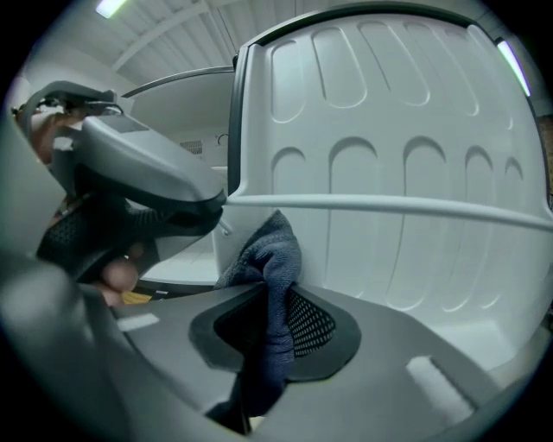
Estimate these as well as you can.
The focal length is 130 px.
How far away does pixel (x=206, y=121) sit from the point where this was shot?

31.5 cm

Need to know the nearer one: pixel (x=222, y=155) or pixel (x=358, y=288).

pixel (x=358, y=288)

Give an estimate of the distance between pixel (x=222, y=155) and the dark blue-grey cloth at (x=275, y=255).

39.6 cm

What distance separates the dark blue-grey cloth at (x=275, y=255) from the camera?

9.8 cm

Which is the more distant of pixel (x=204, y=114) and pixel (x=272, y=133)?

pixel (x=204, y=114)

